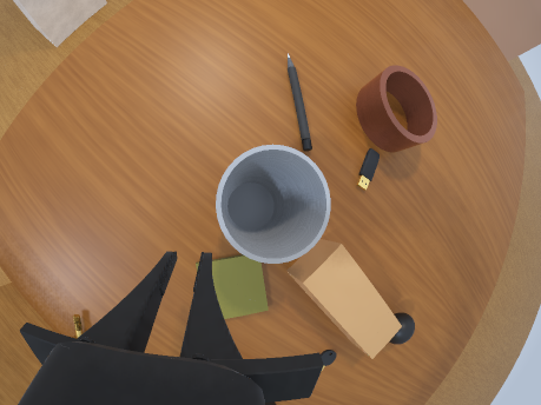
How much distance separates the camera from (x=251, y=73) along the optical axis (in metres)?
0.238

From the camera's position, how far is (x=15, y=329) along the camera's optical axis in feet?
0.903

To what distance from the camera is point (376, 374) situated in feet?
0.882

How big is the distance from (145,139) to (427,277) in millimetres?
379

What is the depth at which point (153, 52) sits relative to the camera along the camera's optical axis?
8.34 inches

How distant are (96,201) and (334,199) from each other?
236 millimetres

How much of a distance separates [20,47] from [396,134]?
1.735 meters

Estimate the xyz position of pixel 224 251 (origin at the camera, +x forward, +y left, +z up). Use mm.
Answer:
(226, 42, -45)

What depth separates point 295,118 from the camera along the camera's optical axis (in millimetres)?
247

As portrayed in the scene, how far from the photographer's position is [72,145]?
18.9cm

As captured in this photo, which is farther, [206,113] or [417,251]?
[417,251]

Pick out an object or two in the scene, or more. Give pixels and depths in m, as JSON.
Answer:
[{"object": "ball", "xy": [406, 329], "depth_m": 0.235}, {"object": "cup", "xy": [272, 204], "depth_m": 0.234}, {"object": "bolt", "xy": [78, 325], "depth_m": 0.174}, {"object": "key", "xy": [328, 357], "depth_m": 0.246}, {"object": "plug", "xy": [368, 168], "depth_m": 0.259}, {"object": "tile", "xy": [238, 285], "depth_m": 0.220}]

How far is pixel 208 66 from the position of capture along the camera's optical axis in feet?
0.742

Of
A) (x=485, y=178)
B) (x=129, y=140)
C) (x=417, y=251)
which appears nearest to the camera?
(x=129, y=140)

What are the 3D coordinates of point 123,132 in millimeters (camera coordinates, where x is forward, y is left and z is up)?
(204, 140, 66)

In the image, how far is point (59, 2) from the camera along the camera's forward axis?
1.826ft

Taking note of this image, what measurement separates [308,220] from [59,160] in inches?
9.52

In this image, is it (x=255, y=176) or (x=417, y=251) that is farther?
(x=417, y=251)
